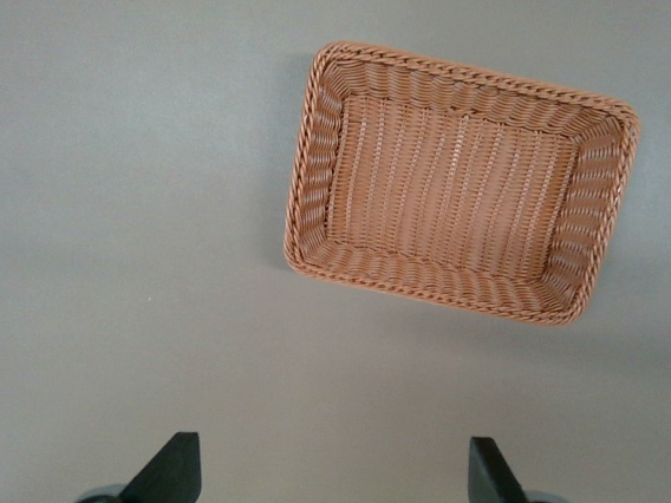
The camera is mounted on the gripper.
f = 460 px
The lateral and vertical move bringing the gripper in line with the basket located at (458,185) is 4.8 inches to the right and 5.9 inches up.
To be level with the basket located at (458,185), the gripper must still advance 15.4 inches.
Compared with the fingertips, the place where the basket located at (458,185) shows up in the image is higher.
